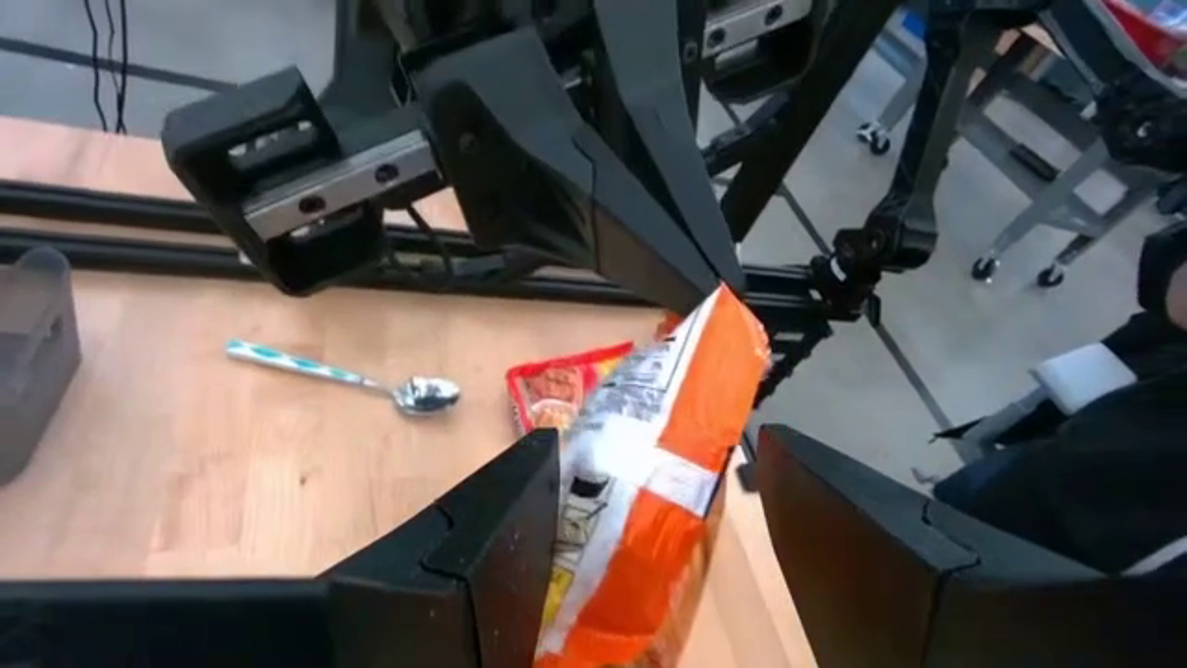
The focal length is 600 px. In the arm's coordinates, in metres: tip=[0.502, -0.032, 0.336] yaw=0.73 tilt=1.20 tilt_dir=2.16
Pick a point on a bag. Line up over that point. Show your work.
Bag: at (648, 462)
Where the gripper would land: (653, 445)
Error right in the picture ≈ -0.001 m
Error up in the picture ≈ -0.003 m
Picture right, in the arm's axes = (cos(yaw), sin(yaw)) = (cos(0.73), sin(0.73)) = (0.745, 0.667)
Picture up, in the arm's axes = (-sin(yaw), cos(yaw)) = (-0.667, 0.745)
Move = error right * picture right + error up * picture up = -0.001 * (0.745, 0.667) + (-0.003) * (-0.667, 0.745) = (0.001, -0.003) m
Target = tip + move = (0.502, -0.032) + (0.001, -0.003) = (0.503, -0.035) m
Length of the move = sqrt(0.001^2 + (-0.003)^2) = 0.003 m
Already lined up (within 0.02 m)? 0.003 < 0.02, so yes
